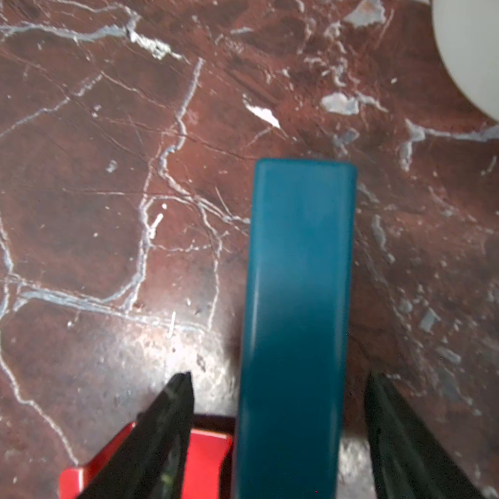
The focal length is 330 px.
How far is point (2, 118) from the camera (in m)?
0.135
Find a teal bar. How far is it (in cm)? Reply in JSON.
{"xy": [289, 423], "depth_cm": 8.2}
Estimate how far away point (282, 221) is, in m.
0.084
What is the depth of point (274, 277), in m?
0.084
